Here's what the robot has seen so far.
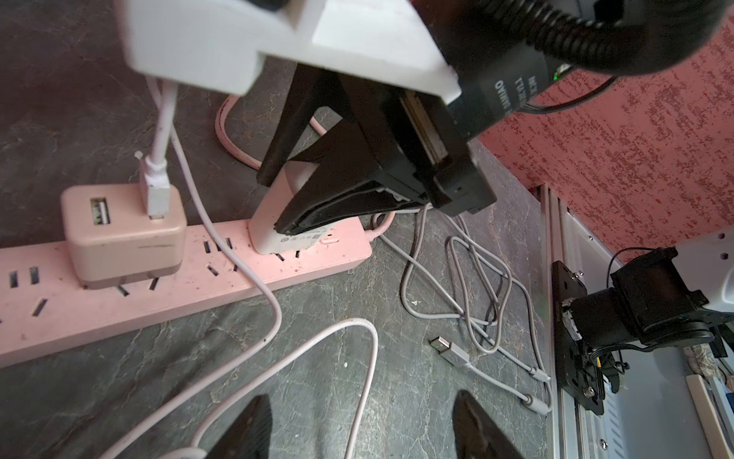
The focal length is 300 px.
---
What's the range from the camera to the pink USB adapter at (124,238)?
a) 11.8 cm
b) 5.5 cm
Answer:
a) 11.8 cm
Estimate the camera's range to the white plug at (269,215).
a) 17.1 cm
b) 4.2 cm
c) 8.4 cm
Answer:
a) 17.1 cm
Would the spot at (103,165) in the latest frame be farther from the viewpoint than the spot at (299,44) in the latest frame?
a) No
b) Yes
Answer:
b) Yes
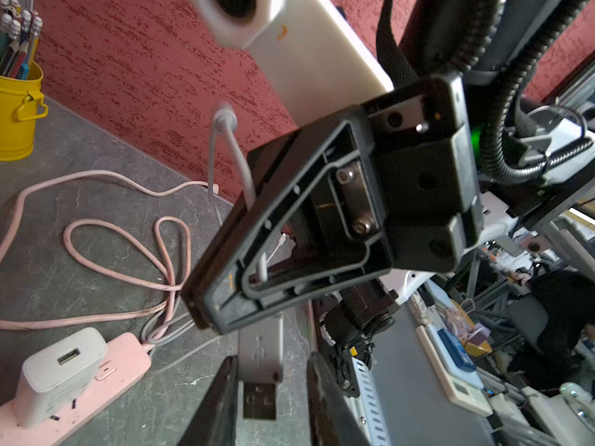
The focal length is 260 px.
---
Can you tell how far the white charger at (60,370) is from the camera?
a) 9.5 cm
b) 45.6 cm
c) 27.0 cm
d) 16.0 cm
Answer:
d) 16.0 cm
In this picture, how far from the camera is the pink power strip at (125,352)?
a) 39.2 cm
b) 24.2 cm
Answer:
b) 24.2 cm
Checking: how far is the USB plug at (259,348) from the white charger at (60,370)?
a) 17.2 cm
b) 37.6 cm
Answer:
a) 17.2 cm
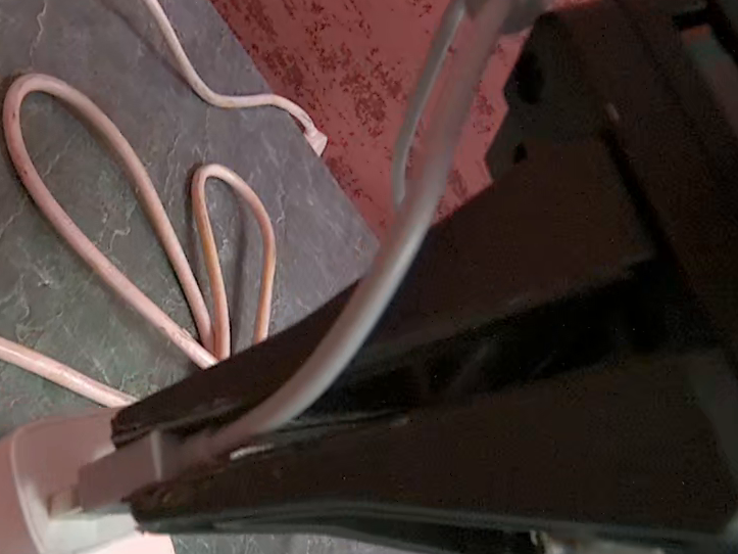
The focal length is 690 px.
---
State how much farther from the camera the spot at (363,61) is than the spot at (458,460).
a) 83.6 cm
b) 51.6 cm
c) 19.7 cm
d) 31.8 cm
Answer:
b) 51.6 cm
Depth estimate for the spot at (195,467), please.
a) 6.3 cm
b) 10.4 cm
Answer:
b) 10.4 cm
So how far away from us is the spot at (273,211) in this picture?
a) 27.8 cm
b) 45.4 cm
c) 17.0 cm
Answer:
b) 45.4 cm
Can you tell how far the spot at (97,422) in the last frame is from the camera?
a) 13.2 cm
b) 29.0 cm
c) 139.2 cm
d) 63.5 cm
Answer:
a) 13.2 cm
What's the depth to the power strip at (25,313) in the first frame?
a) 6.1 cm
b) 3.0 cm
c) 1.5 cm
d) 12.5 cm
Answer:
d) 12.5 cm
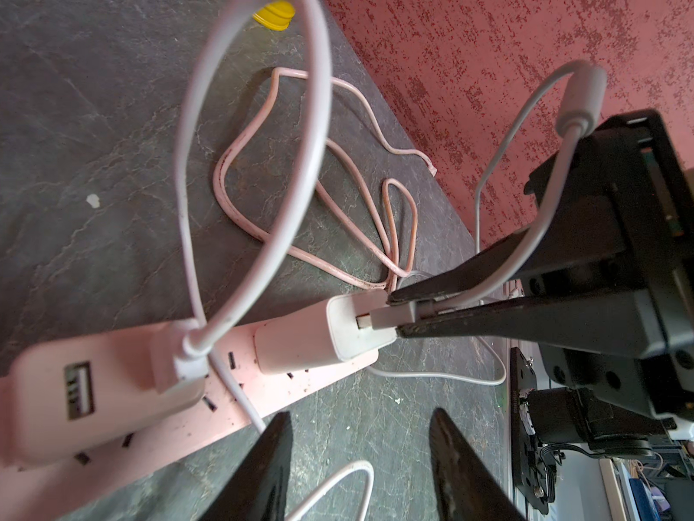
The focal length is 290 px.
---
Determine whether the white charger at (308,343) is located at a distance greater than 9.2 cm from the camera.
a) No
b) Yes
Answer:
b) Yes
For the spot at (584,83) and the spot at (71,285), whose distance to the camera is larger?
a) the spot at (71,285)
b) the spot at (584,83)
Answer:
a) the spot at (71,285)
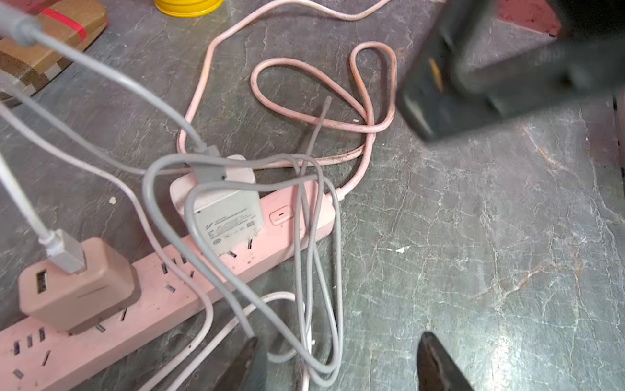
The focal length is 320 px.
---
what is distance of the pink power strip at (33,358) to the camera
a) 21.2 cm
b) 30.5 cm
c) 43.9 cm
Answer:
a) 21.2 cm
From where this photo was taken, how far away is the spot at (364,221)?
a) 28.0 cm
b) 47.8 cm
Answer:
a) 28.0 cm
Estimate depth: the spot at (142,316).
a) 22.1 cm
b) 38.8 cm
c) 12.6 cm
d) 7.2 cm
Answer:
a) 22.1 cm
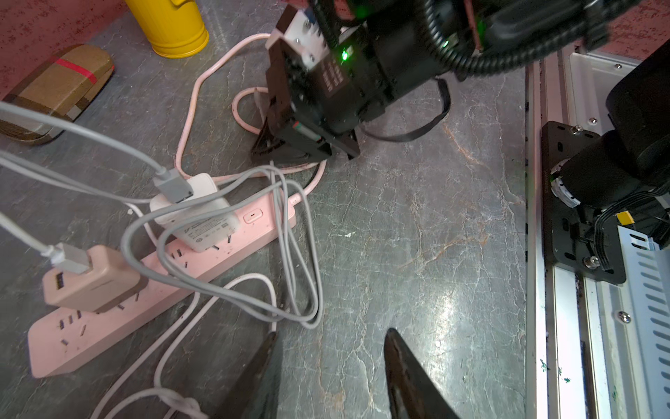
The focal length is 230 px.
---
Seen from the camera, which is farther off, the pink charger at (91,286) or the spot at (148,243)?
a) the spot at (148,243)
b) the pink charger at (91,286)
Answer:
a) the spot at (148,243)
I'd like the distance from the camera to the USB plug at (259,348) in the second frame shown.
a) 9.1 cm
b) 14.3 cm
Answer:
a) 9.1 cm
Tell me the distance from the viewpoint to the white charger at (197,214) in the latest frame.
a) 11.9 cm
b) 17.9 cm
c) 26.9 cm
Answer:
b) 17.9 cm
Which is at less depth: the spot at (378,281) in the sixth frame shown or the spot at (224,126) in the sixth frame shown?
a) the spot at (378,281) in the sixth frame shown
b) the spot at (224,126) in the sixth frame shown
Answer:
a) the spot at (378,281) in the sixth frame shown
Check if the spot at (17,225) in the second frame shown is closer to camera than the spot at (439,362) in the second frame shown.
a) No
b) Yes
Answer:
b) Yes
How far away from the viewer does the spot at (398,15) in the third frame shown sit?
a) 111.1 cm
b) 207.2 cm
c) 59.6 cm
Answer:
c) 59.6 cm
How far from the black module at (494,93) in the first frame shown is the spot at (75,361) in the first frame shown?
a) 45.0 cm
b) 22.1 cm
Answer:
b) 22.1 cm
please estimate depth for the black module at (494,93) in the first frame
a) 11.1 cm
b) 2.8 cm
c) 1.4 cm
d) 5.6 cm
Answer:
a) 11.1 cm
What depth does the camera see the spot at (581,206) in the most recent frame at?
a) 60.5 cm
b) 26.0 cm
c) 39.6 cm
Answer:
b) 26.0 cm
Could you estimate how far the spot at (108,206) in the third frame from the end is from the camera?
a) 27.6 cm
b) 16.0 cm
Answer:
b) 16.0 cm
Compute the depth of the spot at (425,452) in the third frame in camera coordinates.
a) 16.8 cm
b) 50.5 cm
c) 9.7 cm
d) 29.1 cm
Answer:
c) 9.7 cm
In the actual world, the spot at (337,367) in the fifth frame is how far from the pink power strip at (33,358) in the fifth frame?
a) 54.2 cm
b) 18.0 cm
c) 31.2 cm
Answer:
b) 18.0 cm
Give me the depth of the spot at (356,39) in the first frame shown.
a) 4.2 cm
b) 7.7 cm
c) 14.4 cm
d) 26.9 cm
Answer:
b) 7.7 cm
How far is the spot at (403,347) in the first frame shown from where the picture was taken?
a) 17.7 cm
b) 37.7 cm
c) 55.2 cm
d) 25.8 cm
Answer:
d) 25.8 cm
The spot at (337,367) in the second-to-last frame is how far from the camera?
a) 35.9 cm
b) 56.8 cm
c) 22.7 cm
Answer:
c) 22.7 cm
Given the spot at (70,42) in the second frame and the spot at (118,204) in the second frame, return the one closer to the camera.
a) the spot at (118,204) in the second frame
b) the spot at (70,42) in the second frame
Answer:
a) the spot at (118,204) in the second frame
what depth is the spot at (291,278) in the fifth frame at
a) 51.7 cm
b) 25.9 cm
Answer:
b) 25.9 cm
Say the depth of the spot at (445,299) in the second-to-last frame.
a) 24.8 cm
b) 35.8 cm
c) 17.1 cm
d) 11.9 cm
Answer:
a) 24.8 cm
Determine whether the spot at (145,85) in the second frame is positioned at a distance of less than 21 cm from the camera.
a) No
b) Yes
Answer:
a) No
